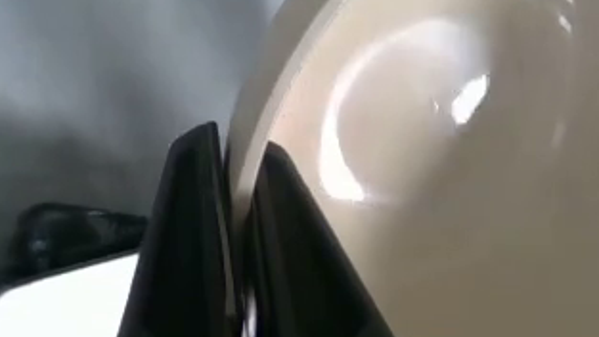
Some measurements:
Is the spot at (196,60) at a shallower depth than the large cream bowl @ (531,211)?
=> no
